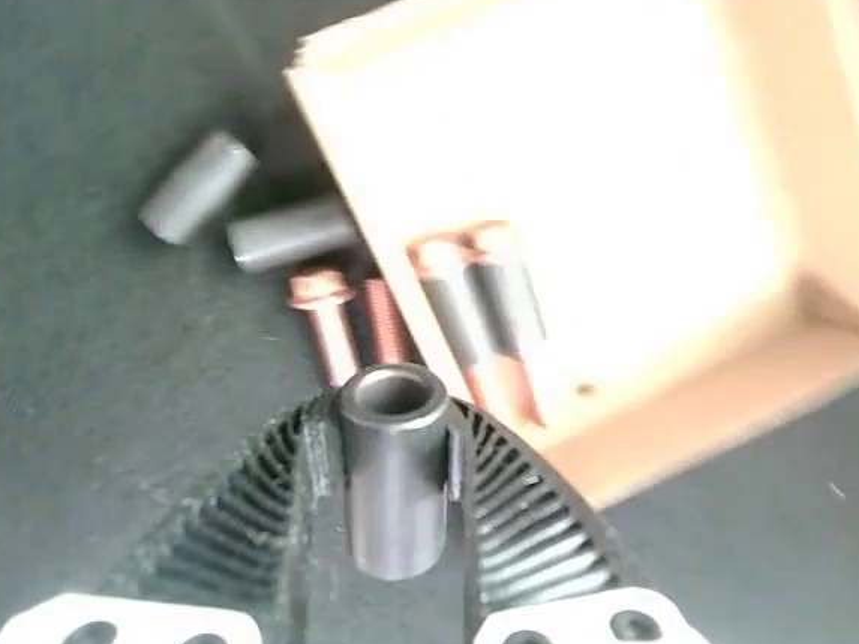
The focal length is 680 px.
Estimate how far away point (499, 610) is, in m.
0.083
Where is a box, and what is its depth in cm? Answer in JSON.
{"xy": [654, 181], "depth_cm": 25.4}
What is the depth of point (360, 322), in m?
0.242
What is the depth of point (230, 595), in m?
0.086
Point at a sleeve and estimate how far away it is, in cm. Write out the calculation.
Pixel: (396, 481)
Edge pixels: (392, 366), (408, 577)
Size in pixels = sqrt((408 - 392)^2 + (577 - 366)^2) = 212 px
True size: about 4.1 cm
Depth = focal length * true size / size in pixels = 680 * 4.1 / 212 = 13.2 cm
